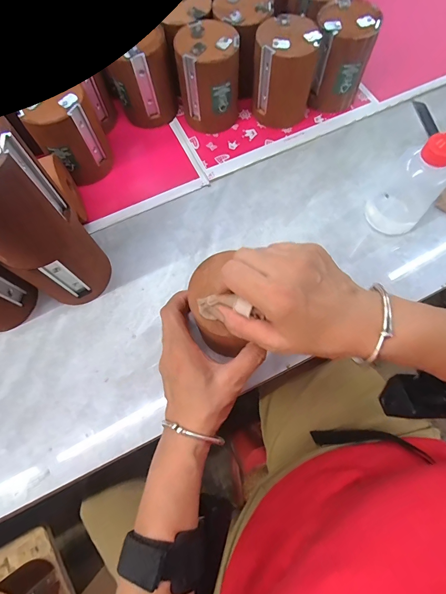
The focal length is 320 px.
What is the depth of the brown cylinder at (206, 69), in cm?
42.1
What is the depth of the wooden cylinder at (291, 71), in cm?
42.2
